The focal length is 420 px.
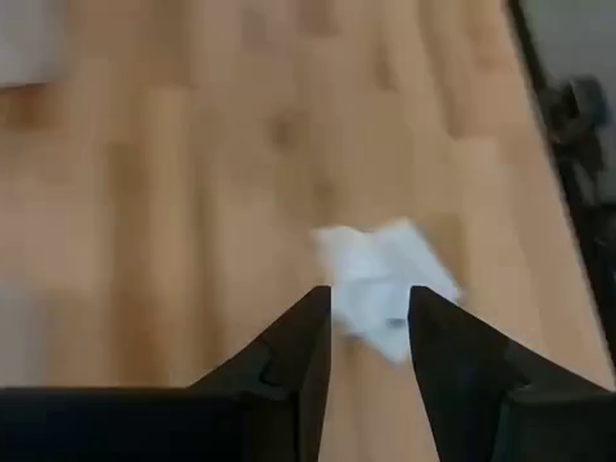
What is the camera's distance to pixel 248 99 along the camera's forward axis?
38.8cm

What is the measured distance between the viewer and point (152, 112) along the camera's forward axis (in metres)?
0.381

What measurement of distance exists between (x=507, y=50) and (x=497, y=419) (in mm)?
451

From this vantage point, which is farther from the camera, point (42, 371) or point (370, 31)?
point (370, 31)

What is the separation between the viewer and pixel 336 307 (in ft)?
1.118

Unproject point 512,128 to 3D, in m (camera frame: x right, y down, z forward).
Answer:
(0.199, -0.099, 0.390)

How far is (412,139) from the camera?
384 millimetres

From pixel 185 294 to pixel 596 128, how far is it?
1.252 feet

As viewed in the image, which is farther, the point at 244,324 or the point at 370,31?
the point at 370,31

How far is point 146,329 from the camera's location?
33.3cm

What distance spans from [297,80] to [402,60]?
0.350 ft

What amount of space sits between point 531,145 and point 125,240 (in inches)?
14.90

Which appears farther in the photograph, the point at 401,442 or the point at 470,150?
the point at 470,150

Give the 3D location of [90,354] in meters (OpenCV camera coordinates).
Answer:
(-0.165, 0.095, 0.326)

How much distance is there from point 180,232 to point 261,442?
331mm

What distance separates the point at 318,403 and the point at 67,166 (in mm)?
360

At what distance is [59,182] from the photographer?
36.0 centimetres

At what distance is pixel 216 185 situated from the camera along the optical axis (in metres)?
0.366

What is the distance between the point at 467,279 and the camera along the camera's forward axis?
1.154 feet

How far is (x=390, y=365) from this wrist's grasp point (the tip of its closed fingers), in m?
0.246

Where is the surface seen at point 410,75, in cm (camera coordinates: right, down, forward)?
(10.0, -15.3, 40.1)

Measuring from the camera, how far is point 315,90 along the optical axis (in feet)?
1.288

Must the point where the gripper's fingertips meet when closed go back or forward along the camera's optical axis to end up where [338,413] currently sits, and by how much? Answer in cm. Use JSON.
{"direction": "forward", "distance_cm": 21.3}

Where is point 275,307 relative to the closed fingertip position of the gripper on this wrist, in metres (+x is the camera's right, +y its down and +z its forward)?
(-0.044, 0.042, 0.232)

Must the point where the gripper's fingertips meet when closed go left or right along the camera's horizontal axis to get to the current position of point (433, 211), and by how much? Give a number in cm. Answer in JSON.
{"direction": "right", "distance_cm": 9.5}
